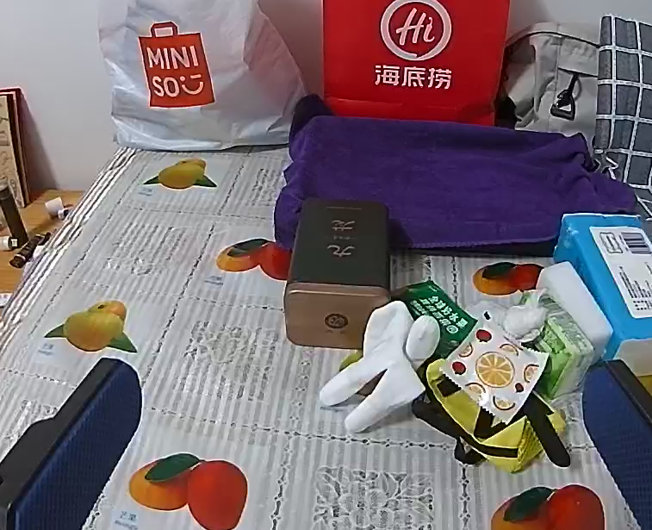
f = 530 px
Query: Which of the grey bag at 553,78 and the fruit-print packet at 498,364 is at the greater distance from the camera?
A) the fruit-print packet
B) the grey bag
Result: B) the grey bag
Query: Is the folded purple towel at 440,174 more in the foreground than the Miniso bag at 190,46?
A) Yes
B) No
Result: B) No
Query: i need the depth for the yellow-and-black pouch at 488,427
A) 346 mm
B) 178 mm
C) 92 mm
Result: A) 346 mm
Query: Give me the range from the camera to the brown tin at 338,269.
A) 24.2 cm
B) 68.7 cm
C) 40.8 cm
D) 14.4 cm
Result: C) 40.8 cm
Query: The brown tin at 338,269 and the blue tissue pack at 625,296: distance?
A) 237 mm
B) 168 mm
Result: A) 237 mm
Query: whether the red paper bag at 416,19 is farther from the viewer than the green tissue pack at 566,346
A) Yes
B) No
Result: A) Yes
